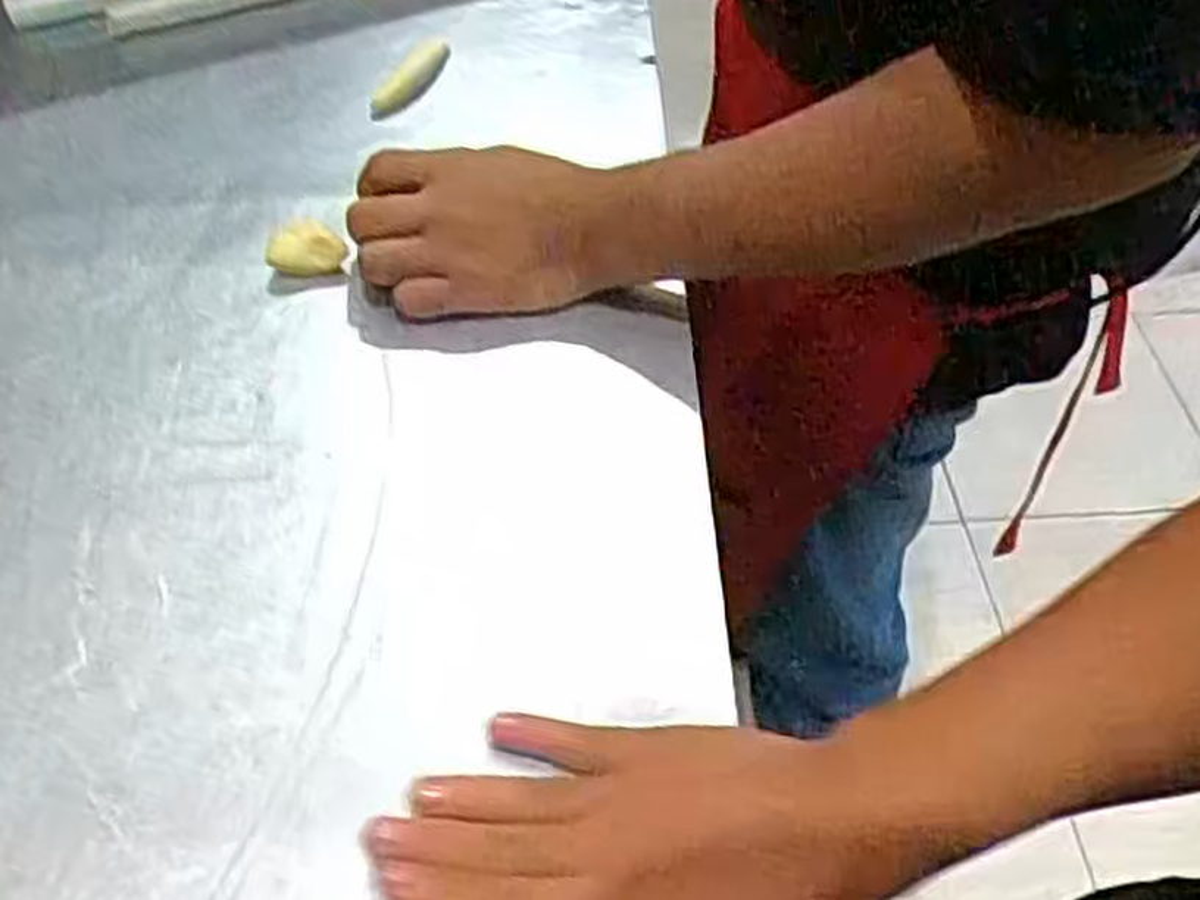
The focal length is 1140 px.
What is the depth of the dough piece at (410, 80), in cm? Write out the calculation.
Edge pixels: (447, 41), (374, 120)
Real size ≈ 6.4 cm
Size in the image = √((447 - 374)² + (120 - 41)²) = 108 px
Depth = focal length × real size / size in the image = 1140 × 6.4 / 108 = 67.6 cm
